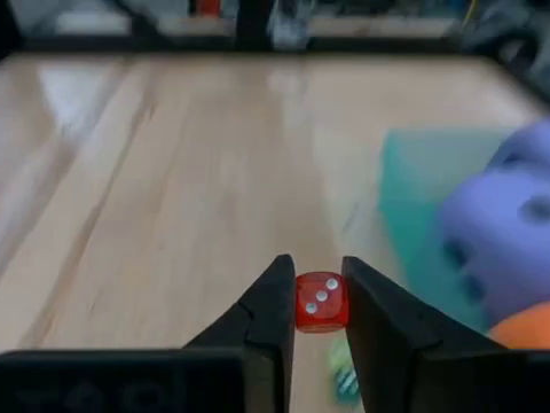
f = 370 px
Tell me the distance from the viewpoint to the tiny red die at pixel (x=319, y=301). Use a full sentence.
The estimated depth of the tiny red die at pixel (x=319, y=301) from the camera is 10.0 centimeters.

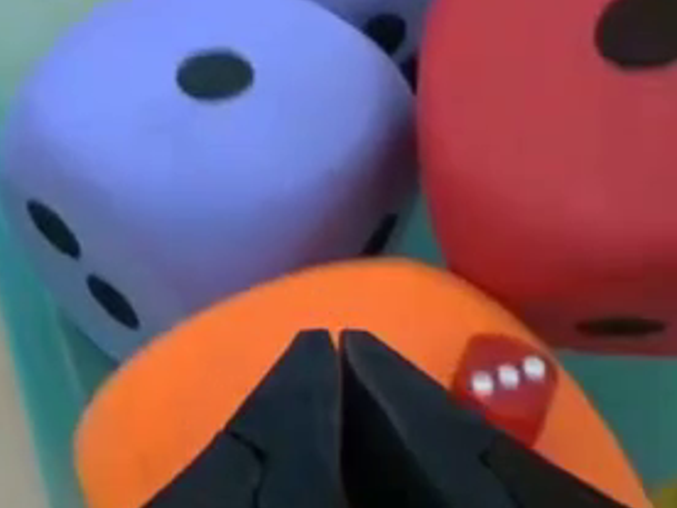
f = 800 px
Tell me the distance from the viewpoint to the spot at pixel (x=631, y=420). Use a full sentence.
The estimated depth of the spot at pixel (x=631, y=420) from the camera is 22.4 centimeters.

